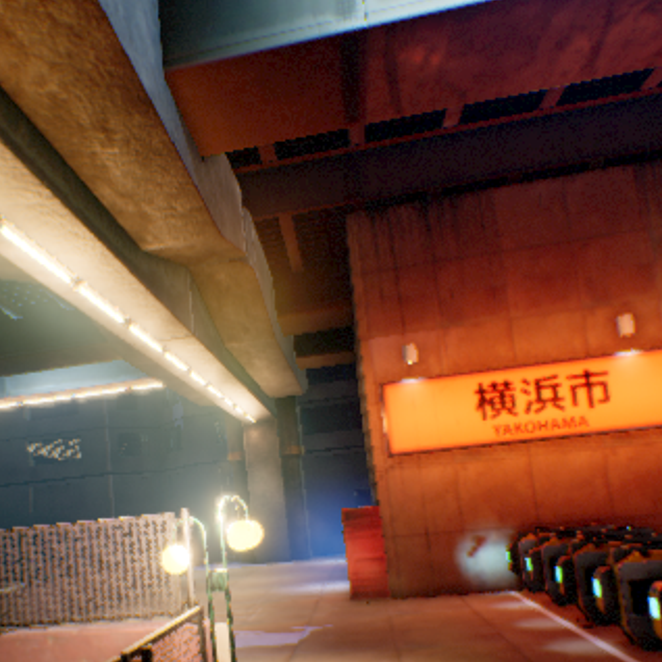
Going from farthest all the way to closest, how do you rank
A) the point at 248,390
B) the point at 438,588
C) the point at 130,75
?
1. the point at 248,390
2. the point at 438,588
3. the point at 130,75

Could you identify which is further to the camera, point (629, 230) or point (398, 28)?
point (629, 230)

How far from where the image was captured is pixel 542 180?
58.6 ft

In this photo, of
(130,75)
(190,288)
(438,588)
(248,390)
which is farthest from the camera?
(248,390)

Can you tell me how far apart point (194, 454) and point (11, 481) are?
12.4 meters

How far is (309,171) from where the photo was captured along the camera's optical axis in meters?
16.9

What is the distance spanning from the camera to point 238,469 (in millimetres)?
28550

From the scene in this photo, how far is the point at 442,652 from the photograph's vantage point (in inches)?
342

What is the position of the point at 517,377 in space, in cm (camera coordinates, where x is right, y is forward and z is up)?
(387, 1513, -114)

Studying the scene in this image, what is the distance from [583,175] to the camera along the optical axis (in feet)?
53.9

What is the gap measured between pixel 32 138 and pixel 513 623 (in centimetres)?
968

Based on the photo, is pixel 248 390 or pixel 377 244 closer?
pixel 377 244

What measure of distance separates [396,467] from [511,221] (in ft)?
19.7

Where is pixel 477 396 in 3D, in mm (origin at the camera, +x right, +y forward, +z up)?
(3063, 15058, -1536)

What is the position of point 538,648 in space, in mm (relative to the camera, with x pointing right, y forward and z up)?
(2670, 8616, -4172)

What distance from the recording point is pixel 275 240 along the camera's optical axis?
61.1ft

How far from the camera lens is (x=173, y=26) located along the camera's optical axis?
8968 millimetres

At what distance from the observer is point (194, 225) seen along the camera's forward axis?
1107 centimetres

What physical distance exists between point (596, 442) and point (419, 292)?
494 centimetres

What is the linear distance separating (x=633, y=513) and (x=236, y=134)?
11.0m

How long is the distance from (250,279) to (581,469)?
27.4 ft

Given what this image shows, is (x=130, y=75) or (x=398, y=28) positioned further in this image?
(x=398, y=28)

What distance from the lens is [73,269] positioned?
10.4 m
